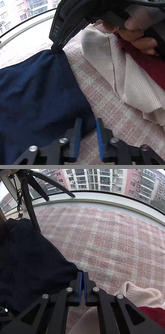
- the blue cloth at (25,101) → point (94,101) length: 11.0 centimetres
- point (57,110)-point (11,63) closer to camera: Point (57,110)
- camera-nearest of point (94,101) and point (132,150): Point (132,150)
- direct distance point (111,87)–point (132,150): 11.4 centimetres
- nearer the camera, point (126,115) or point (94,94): Point (126,115)
